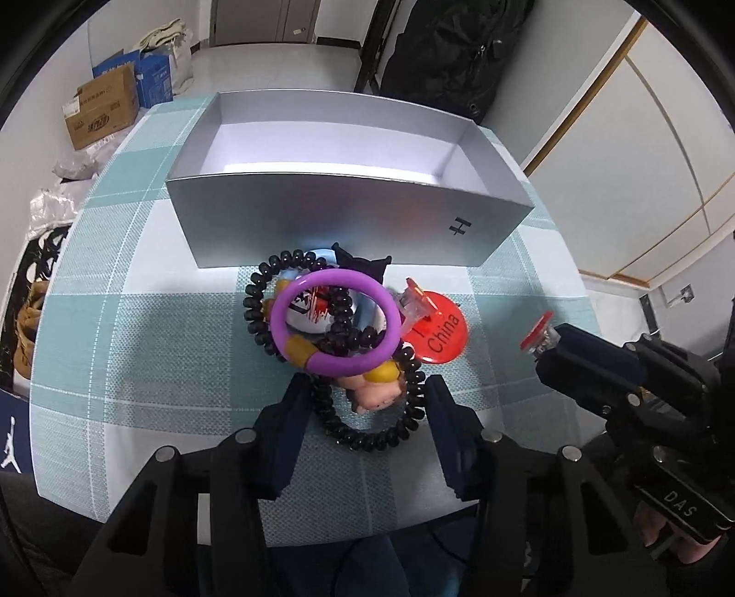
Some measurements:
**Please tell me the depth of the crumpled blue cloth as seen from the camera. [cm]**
Not in frame

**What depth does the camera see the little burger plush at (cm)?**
Can't see any little burger plush

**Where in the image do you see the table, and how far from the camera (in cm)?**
152,331, 11.4 cm

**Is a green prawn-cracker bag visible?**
Nope

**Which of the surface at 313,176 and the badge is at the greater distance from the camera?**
The badge

